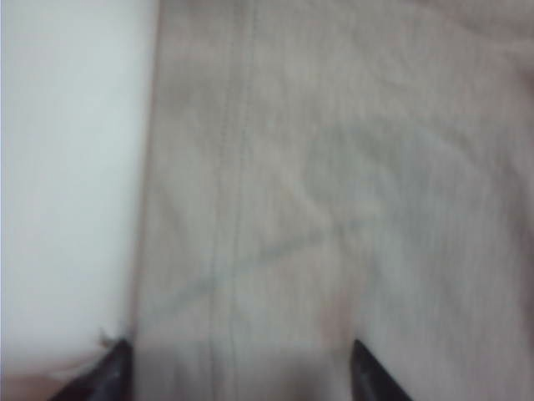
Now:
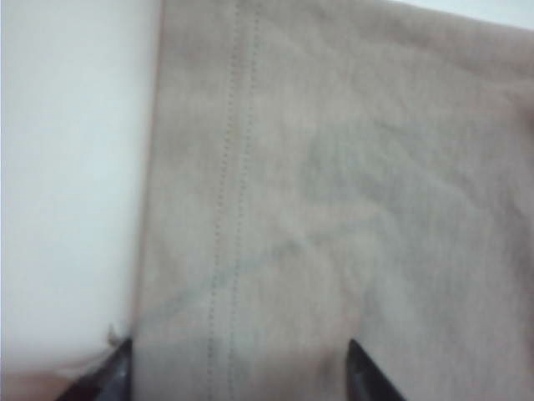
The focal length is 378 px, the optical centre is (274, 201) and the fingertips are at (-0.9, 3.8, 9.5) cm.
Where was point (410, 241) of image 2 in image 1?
[408, 201]
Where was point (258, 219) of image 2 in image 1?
[259, 174]
